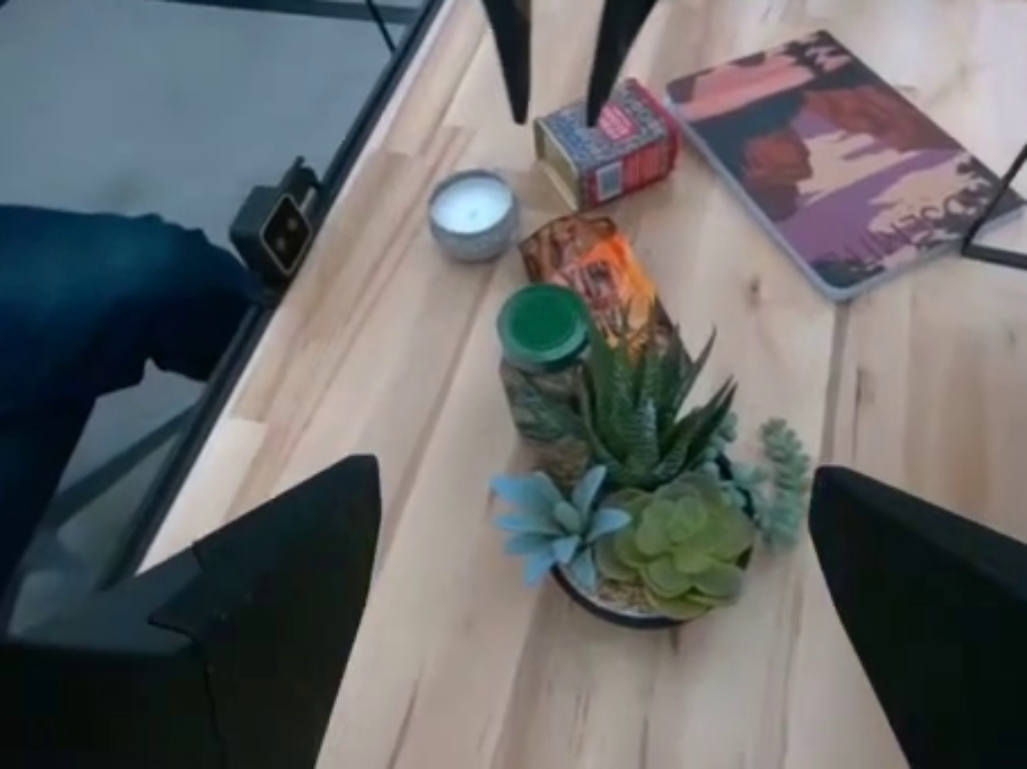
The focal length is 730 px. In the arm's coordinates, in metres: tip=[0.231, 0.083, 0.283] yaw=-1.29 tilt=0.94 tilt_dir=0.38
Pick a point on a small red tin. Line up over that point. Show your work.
Small red tin: at (610, 143)
Where the gripper would land: (628, 732)
Error right in the picture ≈ 0.012 m (measured in the arm's xy plane; from this camera angle, the point appears left of the landing spot)
Error up in the picture ≈ 0.347 m
Picture right, in the arm's axes = (cos(yaw), sin(yaw)) = (cos(-1.29), sin(-1.29)) = (0.277, -0.961)
Picture up, in the arm's axes = (-sin(yaw), cos(yaw)) = (0.961, 0.277)
Move = error right * picture right + error up * picture up = 0.012 * (0.277, -0.961) + 0.347 * (0.961, 0.277) = (0.337, 0.085) m
New position = tip + move = (0.231, 0.083) + (0.337, 0.085) = (0.568, 0.168) m
Distance to move = sqrt(0.337^2 + 0.085^2) = 0.348 m
Lined up before the move (within 0.02 m)? 0.348 >= 0.02, so no
